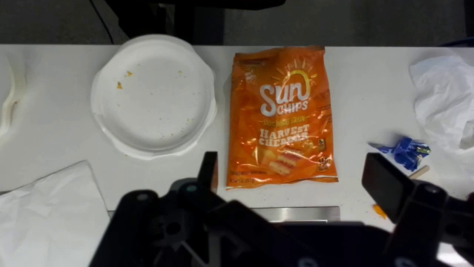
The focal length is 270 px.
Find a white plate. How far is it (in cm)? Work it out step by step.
Position in the image: (153, 96)
Edge pixels: (109, 138), (201, 58)
Apparent size = √((201 − 109)² + (138 − 58)²) = 122 px
Actual size ≈ 14.2 cm
Depth = focal length × actual size / apparent size = 270 × 14.2 / 122 = 31.4 cm
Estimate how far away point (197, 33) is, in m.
1.217
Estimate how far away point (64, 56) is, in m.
0.330
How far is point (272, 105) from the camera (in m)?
0.278
